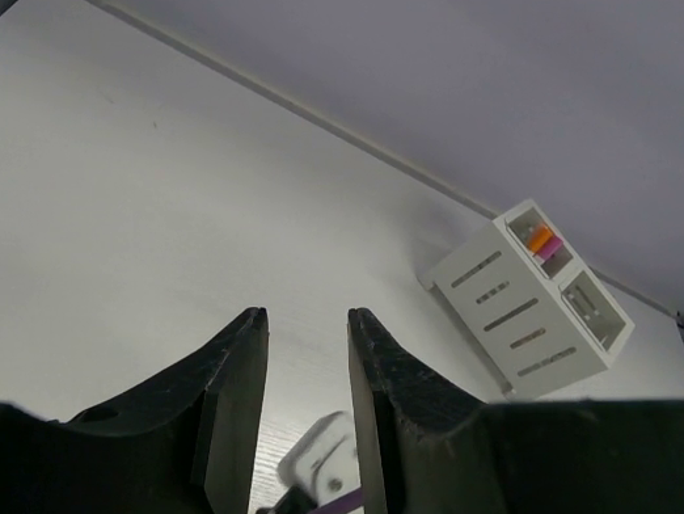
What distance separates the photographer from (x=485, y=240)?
0.558 meters

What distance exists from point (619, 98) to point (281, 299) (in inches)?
19.88

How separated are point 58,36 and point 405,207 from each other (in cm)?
45.3

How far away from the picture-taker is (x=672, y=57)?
2.010 feet

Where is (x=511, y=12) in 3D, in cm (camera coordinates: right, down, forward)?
(19.5, -28.1, 59.4)

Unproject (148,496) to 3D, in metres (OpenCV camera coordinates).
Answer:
(-0.022, 0.027, 0.057)

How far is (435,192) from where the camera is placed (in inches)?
29.46

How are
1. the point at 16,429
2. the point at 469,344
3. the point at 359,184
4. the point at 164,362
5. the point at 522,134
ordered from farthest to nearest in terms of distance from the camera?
the point at 522,134
the point at 359,184
the point at 469,344
the point at 164,362
the point at 16,429

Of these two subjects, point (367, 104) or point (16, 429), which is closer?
point (16, 429)

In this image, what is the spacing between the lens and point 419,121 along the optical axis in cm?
72.0

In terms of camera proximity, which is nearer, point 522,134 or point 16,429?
point 16,429

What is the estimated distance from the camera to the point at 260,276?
1.674 feet

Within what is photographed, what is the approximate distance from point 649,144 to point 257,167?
53.3 cm

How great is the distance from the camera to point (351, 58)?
0.659 m

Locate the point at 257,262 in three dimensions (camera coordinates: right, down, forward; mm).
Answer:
(-86, 6, 518)

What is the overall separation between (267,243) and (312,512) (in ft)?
1.152

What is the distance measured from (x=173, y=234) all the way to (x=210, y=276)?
0.177ft

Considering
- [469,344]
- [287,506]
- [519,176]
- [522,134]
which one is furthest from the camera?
[519,176]

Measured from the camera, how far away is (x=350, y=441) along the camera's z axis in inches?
9.49

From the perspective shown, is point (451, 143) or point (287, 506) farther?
point (451, 143)

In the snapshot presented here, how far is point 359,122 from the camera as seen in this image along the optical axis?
73.2 cm

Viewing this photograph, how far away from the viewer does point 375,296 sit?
57.9 cm

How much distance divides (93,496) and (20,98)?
0.535 metres
